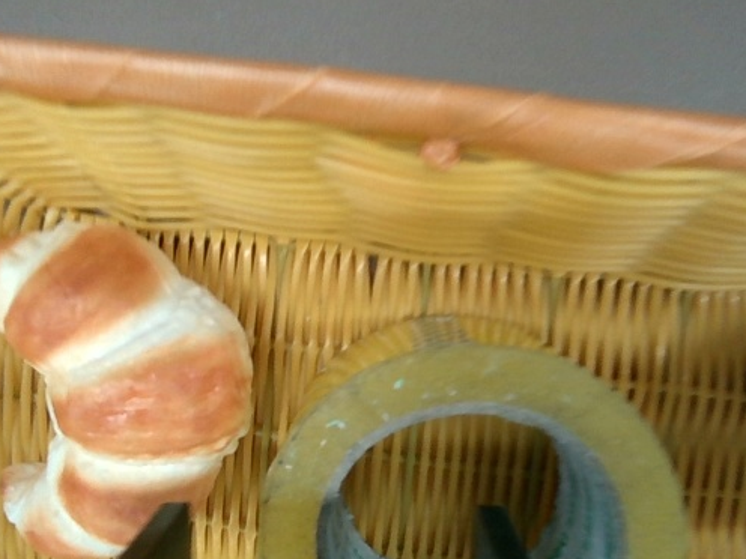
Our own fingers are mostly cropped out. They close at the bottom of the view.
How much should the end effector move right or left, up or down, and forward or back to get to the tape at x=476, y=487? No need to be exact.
2 inches right, 0 inches up, 1 inch forward
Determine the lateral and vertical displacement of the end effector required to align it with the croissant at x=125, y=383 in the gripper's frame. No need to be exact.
2 inches left, 2 inches up
